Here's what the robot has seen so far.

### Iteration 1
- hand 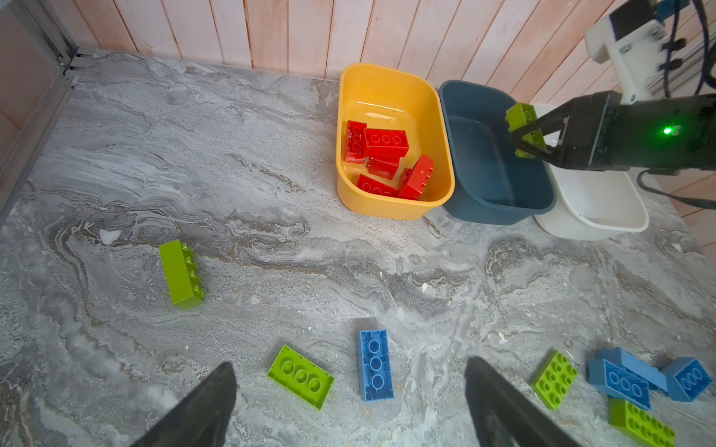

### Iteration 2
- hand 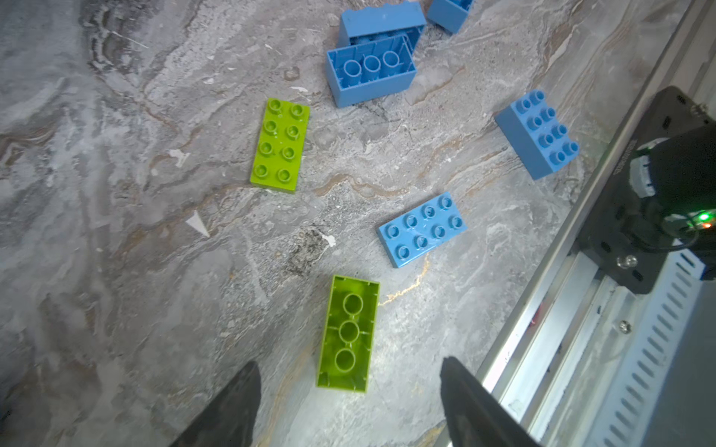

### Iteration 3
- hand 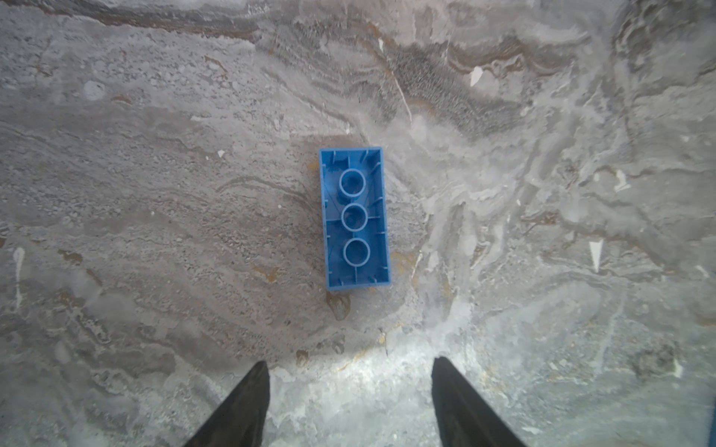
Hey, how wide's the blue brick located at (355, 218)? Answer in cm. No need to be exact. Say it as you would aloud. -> three centimetres
